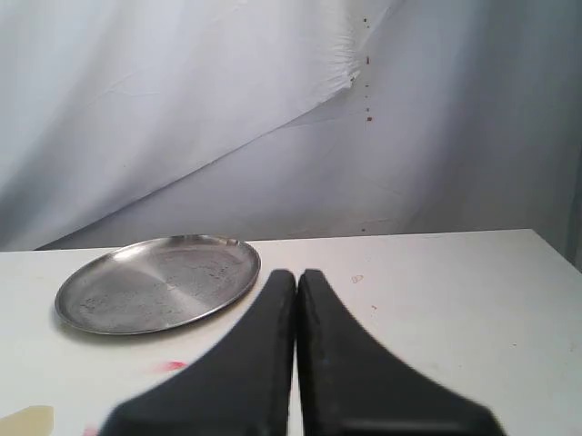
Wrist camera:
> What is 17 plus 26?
43
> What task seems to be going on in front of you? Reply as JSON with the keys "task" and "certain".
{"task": "possibly cleaning marks off a table or handling the items on it", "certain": false}
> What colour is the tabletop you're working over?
The tabletop is white.
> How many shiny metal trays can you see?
You can see one shiny metal tray.
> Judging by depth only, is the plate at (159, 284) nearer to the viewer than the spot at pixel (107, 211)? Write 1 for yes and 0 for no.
1
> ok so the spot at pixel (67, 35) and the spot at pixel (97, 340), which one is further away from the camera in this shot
spot at pixel (67, 35)
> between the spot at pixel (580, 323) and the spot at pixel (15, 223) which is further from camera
spot at pixel (15, 223)
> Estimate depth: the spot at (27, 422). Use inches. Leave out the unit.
15.8
